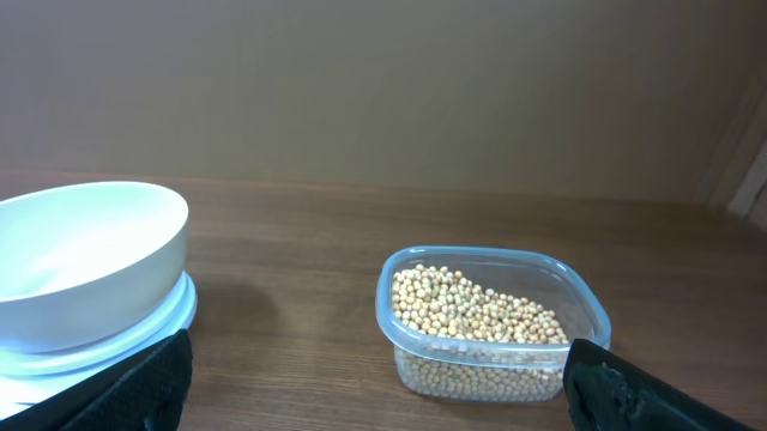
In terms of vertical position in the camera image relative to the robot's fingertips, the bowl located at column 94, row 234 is further up.
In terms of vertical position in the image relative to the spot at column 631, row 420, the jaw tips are further up.
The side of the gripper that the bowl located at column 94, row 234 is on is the left.
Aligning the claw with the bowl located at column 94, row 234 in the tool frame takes 0.262m left and 0.090m down.
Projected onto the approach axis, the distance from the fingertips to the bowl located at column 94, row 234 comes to 0.238m.
